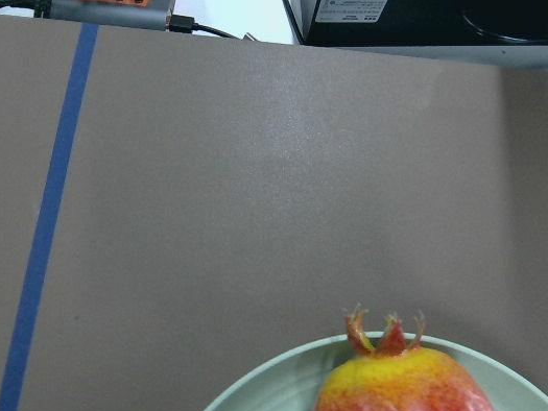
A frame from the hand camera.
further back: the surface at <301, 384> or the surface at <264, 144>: The surface at <264, 144>
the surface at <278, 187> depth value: 27.4cm
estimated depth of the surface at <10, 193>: 25.9cm
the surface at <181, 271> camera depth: 25.8cm
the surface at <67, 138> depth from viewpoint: 27.0cm
